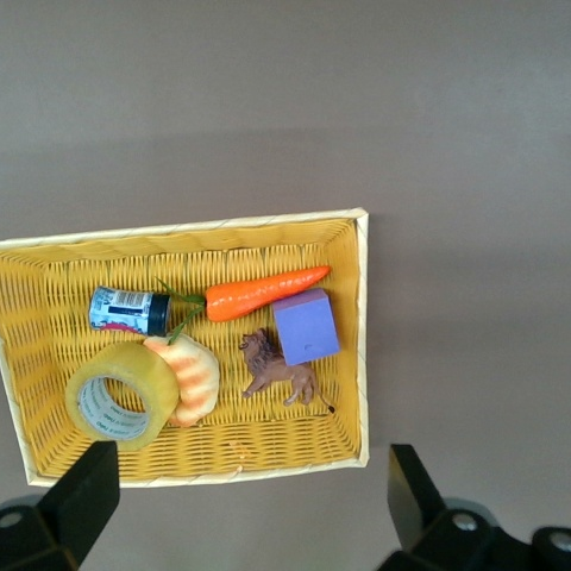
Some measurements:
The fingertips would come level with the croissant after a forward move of 0.346 meters.
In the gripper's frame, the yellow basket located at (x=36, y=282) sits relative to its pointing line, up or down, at 0.025 meters up.
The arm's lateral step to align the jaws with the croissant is 0.091 meters left.
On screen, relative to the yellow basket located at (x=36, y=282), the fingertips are lower.
